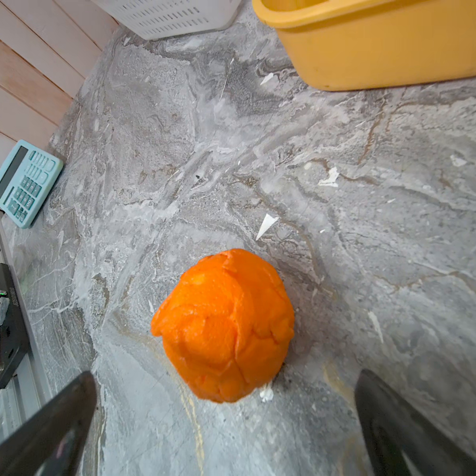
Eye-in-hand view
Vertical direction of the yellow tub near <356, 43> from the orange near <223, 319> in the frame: up
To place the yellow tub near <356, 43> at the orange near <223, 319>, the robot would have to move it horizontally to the left in the image.
